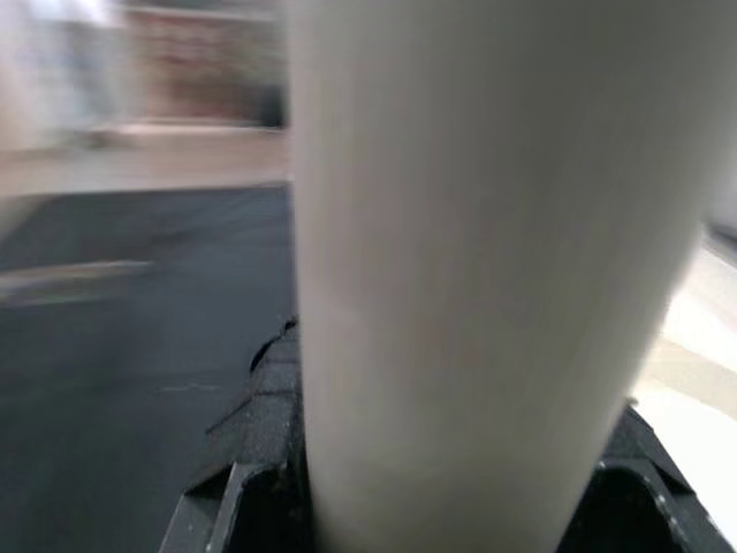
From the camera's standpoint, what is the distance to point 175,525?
0.180ft

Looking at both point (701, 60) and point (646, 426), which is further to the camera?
point (646, 426)

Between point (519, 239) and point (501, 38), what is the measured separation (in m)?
0.017

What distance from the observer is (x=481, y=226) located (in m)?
0.044

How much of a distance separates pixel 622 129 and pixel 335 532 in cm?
5.6

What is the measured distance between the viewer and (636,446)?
0.208ft

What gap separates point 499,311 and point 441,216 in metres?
0.012

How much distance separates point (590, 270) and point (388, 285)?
0.066 ft

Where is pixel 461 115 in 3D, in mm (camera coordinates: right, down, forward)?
(8, -14, 40)

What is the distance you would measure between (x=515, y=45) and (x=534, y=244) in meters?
0.018

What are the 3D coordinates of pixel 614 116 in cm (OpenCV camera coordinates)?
(2.1, -1.3, 3.9)

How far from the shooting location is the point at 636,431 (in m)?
0.065

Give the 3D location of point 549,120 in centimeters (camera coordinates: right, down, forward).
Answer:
(1.5, -1.3, 3.9)

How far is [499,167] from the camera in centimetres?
4.1

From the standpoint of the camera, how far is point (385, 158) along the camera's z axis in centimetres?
4.4

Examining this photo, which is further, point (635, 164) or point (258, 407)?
point (258, 407)

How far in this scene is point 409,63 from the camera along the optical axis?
0.040 metres

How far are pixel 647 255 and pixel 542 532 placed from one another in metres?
0.039

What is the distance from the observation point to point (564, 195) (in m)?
0.042

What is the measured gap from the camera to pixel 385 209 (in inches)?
1.82
